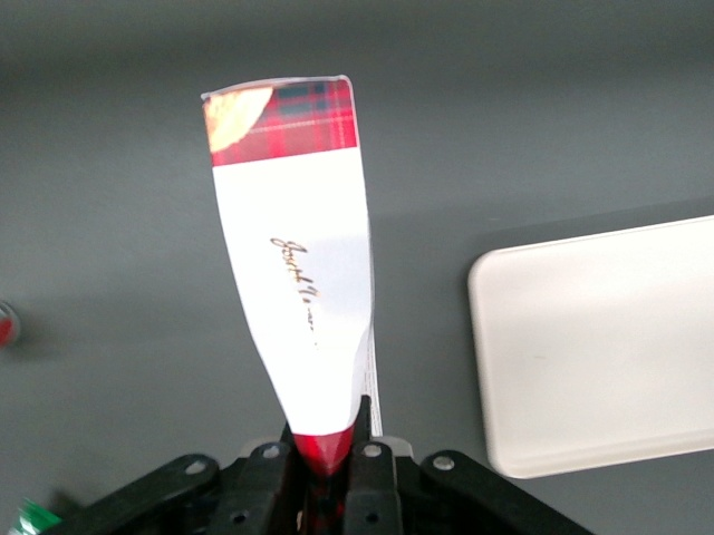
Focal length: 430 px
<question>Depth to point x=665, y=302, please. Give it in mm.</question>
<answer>471 mm</answer>
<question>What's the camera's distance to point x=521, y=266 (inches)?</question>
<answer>17.8 in</answer>
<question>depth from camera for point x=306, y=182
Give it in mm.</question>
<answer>113 mm</answer>
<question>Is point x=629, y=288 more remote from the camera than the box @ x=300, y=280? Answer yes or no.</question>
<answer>yes</answer>
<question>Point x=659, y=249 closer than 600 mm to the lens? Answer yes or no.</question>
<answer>yes</answer>
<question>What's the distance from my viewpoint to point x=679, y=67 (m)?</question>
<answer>0.439 m</answer>
